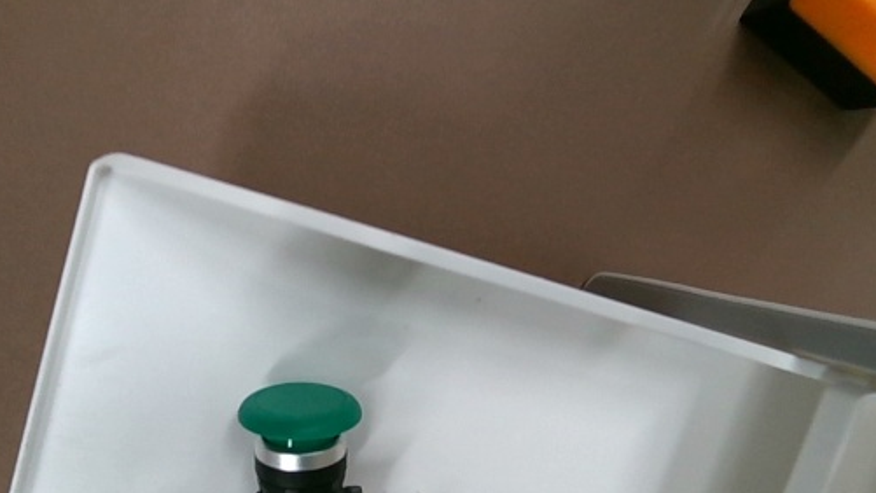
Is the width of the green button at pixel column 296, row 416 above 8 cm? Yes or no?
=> no
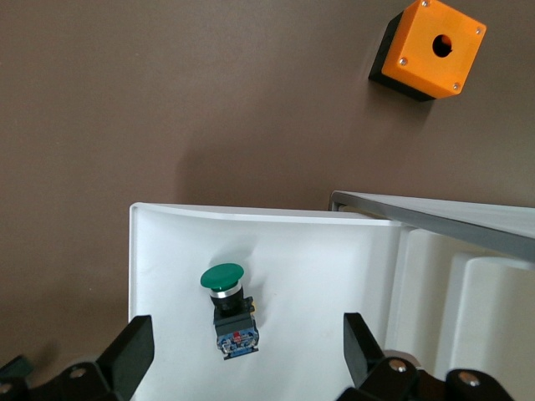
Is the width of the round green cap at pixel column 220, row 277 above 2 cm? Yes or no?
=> yes
